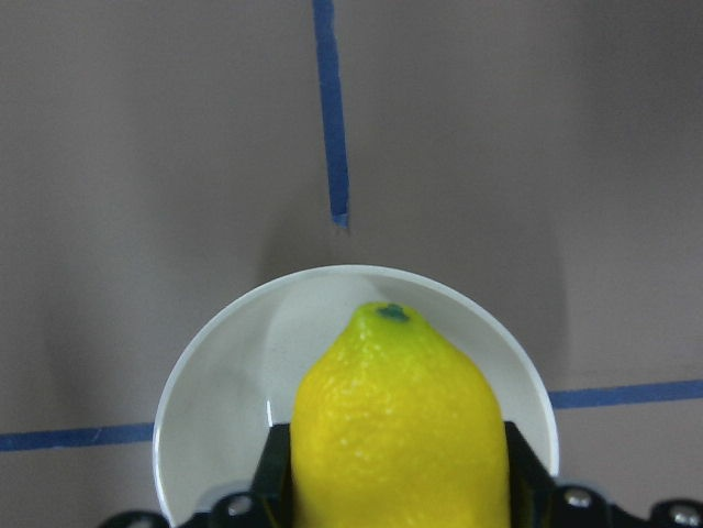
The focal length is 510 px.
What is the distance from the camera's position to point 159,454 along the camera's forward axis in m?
0.193

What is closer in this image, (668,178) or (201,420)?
(201,420)

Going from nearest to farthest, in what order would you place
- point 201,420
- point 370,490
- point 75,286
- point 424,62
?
point 370,490, point 201,420, point 424,62, point 75,286

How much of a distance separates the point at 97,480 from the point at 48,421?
4.0 cm

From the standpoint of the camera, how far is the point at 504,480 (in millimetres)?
133

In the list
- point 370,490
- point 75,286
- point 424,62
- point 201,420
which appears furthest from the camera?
point 75,286

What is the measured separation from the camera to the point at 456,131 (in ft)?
0.793

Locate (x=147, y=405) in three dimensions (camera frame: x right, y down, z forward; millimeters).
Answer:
(-108, 74, 267)

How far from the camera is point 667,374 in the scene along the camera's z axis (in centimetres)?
25.6

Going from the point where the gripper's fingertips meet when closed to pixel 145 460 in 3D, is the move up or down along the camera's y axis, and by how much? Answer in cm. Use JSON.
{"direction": "down", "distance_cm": 4.7}

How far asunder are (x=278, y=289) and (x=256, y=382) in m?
0.082

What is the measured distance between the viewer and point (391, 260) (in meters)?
0.251

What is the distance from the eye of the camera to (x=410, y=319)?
0.480ft

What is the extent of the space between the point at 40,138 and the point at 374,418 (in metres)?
0.224

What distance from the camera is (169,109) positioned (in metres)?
0.244

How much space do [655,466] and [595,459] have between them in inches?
1.23

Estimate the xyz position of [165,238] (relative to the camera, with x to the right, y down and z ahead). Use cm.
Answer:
(-9.3, -1.3, 25.3)

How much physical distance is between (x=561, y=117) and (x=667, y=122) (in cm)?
4.9

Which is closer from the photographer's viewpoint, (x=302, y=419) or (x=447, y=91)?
(x=302, y=419)

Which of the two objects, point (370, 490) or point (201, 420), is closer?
point (370, 490)

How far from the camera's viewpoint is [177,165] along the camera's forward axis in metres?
0.248

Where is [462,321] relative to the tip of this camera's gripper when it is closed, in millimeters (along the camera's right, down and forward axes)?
(30, -35, 37)

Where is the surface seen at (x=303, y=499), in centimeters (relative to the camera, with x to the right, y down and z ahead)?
(-1.2, 5.8, 12.6)

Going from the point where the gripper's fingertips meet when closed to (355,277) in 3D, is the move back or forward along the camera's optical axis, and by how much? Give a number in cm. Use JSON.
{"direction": "forward", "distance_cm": 2.6}

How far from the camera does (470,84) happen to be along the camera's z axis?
0.782ft

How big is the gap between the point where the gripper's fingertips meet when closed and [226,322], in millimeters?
74

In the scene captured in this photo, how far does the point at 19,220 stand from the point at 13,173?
2.3 cm
